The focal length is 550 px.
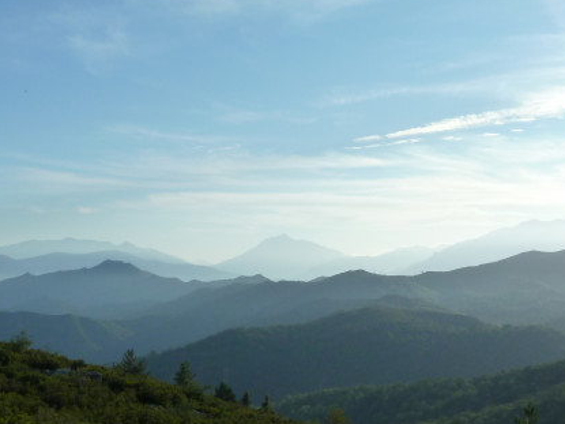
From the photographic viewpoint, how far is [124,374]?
2356 cm

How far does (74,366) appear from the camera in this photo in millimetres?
22525

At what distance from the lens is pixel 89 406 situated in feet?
56.0

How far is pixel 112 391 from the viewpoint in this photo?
1976cm

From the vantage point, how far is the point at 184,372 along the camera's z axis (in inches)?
1657

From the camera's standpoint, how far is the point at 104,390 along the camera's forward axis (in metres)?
19.1

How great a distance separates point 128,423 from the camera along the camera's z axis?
632 inches

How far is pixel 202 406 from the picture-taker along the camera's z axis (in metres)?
20.9
